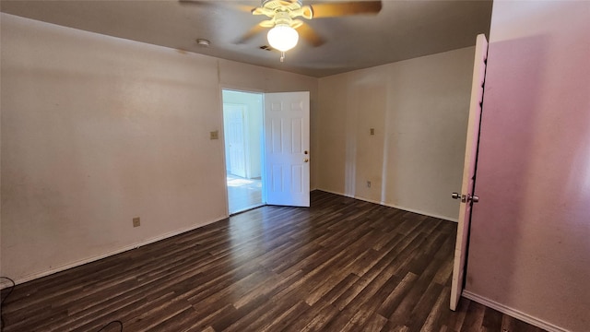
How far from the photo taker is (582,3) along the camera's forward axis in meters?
1.42

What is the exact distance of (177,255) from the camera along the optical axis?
271 centimetres

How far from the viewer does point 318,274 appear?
2.33m

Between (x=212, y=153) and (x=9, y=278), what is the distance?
228 centimetres

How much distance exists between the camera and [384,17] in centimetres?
214

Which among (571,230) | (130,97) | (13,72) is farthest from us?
(130,97)

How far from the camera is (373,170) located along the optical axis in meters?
4.35

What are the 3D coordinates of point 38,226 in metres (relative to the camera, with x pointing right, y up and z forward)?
(-2.46, -0.58, 2.31)

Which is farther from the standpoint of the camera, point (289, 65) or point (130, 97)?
point (289, 65)

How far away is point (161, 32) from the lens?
2477 millimetres

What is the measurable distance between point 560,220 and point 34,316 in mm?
3859

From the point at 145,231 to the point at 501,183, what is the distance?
11.9ft

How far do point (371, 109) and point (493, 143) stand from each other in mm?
2587

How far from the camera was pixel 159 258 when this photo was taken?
266cm

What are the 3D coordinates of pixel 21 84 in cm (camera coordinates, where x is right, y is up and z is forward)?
(-244, 73, 214)

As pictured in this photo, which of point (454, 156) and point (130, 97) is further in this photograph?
point (454, 156)

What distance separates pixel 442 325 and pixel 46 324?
2.91 m

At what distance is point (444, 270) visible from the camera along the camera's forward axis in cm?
235

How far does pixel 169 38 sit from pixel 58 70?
1.06 meters

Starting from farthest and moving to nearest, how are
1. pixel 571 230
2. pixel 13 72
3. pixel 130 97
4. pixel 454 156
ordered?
1. pixel 454 156
2. pixel 130 97
3. pixel 13 72
4. pixel 571 230

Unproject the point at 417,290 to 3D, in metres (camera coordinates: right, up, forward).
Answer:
(1.06, -1.08, 2.09)

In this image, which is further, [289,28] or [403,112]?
[403,112]

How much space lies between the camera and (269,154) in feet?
14.0
